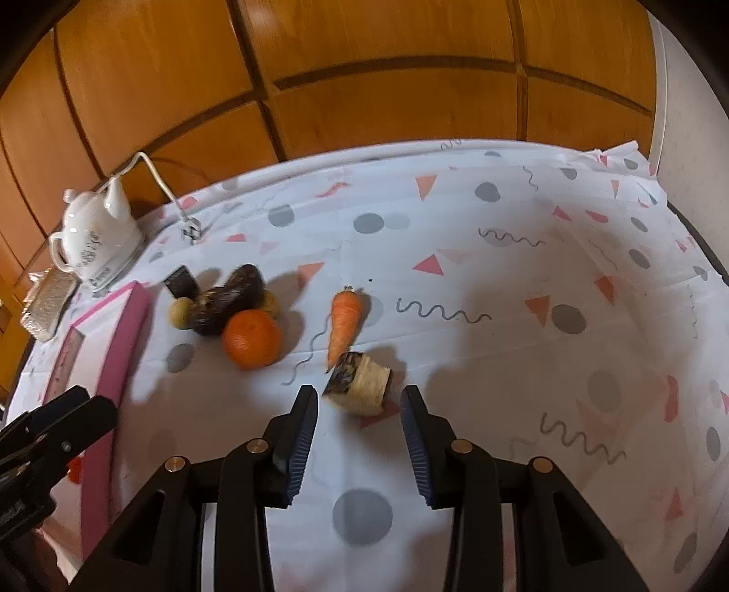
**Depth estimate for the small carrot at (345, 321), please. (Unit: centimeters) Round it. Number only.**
19

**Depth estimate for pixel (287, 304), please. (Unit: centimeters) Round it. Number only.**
22

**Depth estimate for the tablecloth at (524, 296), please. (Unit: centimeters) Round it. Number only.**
19

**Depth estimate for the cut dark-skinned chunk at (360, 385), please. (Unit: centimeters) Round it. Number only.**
14

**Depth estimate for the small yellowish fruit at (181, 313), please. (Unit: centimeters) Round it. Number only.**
21

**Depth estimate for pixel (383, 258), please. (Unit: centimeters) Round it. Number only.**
24

